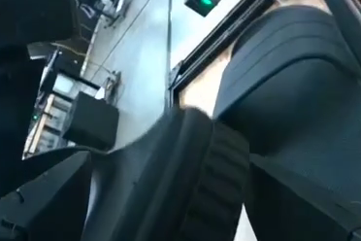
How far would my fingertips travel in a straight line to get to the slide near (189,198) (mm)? The Euclidean distance from the gripper fingertips to the slide near (189,198) is 32 mm.
